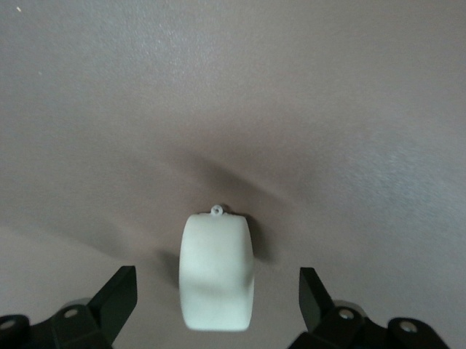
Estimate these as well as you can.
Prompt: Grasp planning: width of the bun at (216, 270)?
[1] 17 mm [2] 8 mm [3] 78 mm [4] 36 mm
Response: [4] 36 mm

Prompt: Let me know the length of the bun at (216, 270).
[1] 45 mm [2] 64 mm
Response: [2] 64 mm

